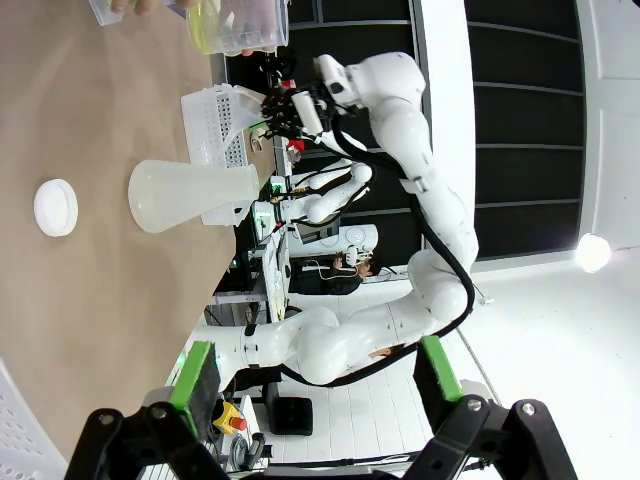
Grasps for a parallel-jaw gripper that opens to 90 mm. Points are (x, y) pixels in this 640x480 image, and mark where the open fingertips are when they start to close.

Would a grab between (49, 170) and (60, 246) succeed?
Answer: Yes

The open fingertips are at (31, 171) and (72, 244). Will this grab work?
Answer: Yes

